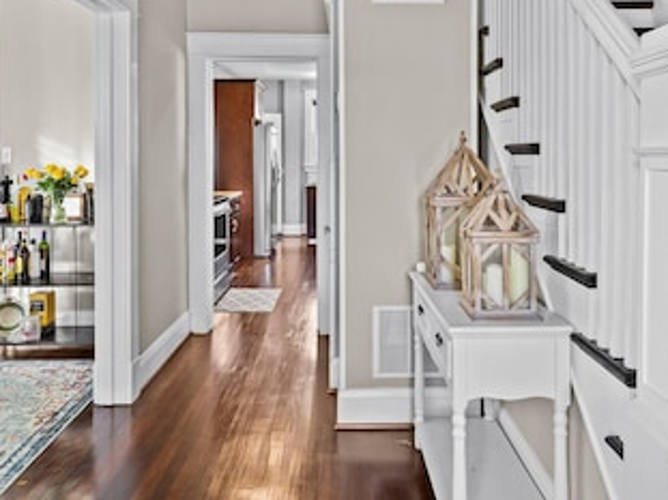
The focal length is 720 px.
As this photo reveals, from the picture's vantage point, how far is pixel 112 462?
3.19 m

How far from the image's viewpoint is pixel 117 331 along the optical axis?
12.7 feet

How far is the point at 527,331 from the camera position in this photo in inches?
85.4

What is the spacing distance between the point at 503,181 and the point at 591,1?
121 cm

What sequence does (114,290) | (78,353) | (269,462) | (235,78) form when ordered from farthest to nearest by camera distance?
(235,78) > (78,353) > (114,290) > (269,462)

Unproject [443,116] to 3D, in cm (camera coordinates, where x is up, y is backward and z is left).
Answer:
(65, -342, -53)

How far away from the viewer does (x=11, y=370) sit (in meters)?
4.53

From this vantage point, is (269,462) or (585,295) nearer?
(585,295)

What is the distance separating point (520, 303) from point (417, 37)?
5.20 ft

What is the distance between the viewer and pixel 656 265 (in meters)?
1.28

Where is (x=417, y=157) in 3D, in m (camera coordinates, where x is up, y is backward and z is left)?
(0.45, -3.44, -0.41)

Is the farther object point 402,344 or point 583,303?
point 402,344

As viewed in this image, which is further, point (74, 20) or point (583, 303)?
point (74, 20)

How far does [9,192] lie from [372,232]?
286 cm

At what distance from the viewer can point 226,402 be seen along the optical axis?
3.95 meters

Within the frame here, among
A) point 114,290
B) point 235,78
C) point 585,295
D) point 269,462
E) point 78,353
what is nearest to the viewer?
point 585,295

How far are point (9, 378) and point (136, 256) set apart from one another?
1.17 metres

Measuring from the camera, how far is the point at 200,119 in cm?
516

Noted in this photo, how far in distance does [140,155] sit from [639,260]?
3.14 meters

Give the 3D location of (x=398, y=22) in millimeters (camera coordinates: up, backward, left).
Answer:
(1094, -3343, -310)

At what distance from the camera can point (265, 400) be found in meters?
3.99

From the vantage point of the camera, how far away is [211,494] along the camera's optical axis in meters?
2.87

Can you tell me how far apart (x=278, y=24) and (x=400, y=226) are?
2132 millimetres
